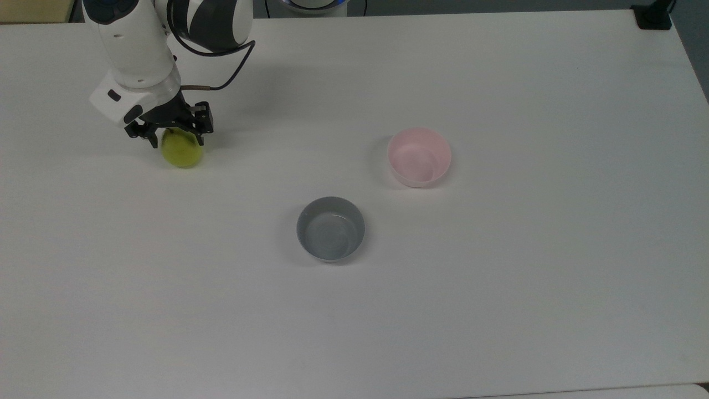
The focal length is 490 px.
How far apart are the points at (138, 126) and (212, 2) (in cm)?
31.4
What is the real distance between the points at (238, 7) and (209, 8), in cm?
3.8
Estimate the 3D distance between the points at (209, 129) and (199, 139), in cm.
4.4
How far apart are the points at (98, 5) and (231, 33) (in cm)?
15.8
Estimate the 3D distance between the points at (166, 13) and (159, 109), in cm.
15.2
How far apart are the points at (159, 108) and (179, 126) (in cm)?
8.5
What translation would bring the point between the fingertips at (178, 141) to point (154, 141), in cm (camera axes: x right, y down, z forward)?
-3.6, 0.1, -1.7
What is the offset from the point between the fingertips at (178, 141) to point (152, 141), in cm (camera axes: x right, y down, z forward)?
-3.4, 0.3, -3.1
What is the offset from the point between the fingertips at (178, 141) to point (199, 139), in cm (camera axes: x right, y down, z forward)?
4.4, -0.1, -1.6
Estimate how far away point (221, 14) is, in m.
0.639
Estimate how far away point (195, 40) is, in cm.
67.8
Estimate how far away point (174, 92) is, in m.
0.733
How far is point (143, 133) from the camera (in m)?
0.848
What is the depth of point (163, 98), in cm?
72.3
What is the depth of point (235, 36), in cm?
66.7
